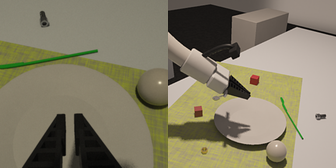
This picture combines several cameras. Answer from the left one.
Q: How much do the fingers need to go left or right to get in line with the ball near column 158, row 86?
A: right 12.2 centimeters
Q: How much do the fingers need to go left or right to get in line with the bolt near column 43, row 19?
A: left 5.1 centimeters
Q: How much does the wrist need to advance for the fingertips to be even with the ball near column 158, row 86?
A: ~9.0 centimeters
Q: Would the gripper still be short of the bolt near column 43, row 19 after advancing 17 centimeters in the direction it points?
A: yes
